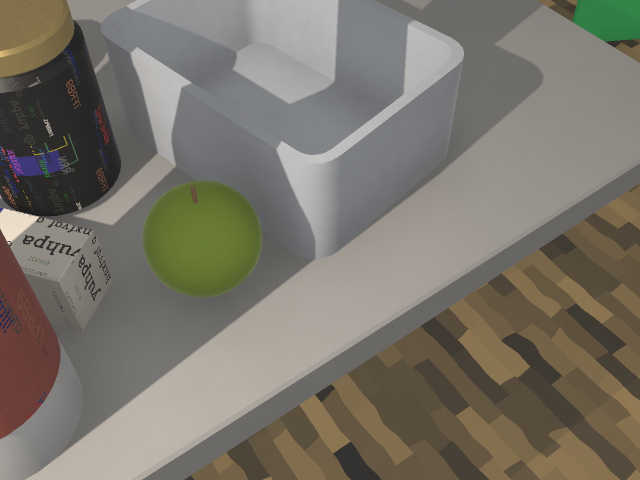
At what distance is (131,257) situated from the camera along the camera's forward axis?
41.4 centimetres

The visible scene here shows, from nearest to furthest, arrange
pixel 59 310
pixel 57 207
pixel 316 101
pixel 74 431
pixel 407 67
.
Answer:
pixel 74 431 < pixel 59 310 < pixel 57 207 < pixel 407 67 < pixel 316 101

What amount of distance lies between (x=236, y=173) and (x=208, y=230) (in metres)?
0.062

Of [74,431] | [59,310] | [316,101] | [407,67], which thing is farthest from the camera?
[316,101]

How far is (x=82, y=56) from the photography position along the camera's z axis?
0.381 m

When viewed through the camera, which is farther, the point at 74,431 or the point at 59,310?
the point at 59,310

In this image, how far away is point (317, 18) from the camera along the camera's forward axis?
48.3 cm

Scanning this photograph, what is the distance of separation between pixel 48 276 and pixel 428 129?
8.71 inches

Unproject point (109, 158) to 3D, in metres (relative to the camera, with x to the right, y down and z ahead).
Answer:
(-0.125, -0.048, 0.431)

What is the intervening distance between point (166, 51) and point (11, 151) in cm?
13.6

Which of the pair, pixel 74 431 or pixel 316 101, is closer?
pixel 74 431

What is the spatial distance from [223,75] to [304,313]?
20.9cm

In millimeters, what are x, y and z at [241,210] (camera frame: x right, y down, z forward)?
(-40, -15, 369)

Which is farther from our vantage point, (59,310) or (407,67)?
(407,67)

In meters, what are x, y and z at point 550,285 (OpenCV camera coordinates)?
(0.404, 0.080, 1.275)

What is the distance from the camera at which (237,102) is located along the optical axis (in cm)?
49.6

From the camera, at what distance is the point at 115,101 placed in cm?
50.2

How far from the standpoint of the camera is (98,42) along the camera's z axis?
546 mm

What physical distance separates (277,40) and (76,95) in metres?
0.188

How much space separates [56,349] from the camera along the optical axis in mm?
322

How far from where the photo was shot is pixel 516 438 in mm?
1095

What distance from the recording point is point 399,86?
1.529 ft

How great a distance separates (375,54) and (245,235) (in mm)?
169
